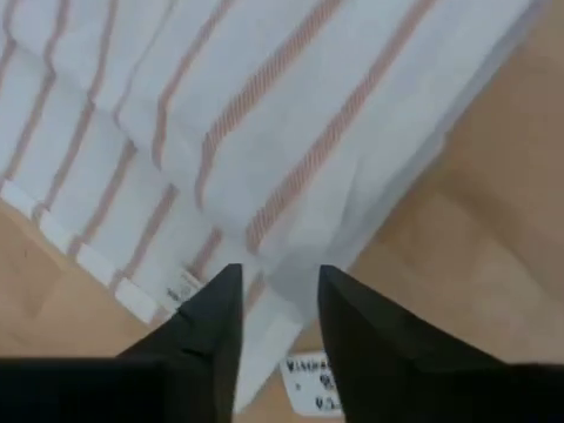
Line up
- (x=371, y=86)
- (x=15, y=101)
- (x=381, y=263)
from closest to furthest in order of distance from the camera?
(x=371, y=86) → (x=381, y=263) → (x=15, y=101)

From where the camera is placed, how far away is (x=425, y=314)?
181 millimetres

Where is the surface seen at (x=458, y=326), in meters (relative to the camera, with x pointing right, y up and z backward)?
(0.080, -0.052, -0.179)

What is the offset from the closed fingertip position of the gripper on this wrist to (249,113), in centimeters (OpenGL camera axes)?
(-1.5, 6.2, -5.4)

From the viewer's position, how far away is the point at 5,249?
234 millimetres

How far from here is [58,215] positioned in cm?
21.9

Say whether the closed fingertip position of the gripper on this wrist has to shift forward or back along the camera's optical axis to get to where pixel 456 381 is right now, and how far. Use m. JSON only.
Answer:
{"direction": "back", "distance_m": 0.061}

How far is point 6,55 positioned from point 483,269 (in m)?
0.277

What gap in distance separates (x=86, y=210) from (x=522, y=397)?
22.4 centimetres

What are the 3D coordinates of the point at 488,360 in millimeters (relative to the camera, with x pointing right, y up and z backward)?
(32, -23, -62)

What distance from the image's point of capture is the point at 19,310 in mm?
239

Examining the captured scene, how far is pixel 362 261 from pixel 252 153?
0.074 m

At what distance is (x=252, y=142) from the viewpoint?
0.163 meters

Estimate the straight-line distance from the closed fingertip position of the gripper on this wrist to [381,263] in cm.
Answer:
8.6

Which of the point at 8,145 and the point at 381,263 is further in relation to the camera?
the point at 8,145

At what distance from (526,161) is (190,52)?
156mm

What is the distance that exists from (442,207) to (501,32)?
7.1 centimetres

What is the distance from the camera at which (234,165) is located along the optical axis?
0.167 meters

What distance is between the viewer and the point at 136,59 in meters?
0.191

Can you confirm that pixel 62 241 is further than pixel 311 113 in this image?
Yes

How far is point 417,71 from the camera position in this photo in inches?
5.82

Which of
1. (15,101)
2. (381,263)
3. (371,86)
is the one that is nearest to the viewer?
(371,86)

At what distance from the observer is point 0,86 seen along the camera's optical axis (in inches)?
8.33

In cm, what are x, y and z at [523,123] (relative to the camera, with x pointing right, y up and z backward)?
(9.7, 3.5, -16.1)

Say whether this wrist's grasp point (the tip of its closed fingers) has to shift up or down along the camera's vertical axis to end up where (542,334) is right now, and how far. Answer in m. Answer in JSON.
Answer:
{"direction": "down", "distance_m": 0.034}

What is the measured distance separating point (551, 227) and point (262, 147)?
4.88 inches

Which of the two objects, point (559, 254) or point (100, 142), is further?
point (100, 142)
